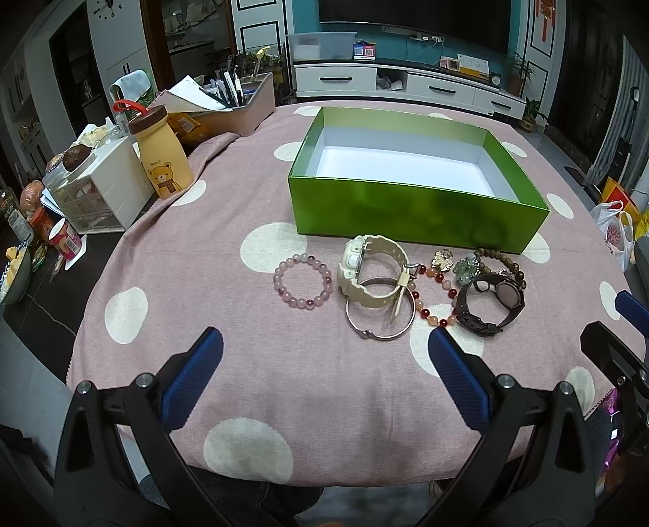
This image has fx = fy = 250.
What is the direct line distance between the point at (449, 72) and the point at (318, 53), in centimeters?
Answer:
102.4 centimeters
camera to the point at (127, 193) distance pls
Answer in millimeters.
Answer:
282 millimeters
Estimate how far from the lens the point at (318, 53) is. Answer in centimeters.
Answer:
134.7 centimeters
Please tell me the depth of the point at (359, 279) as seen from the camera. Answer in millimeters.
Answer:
229 millimeters
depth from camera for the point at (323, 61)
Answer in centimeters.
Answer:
138.7 centimeters
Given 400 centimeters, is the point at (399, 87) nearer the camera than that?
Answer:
Yes
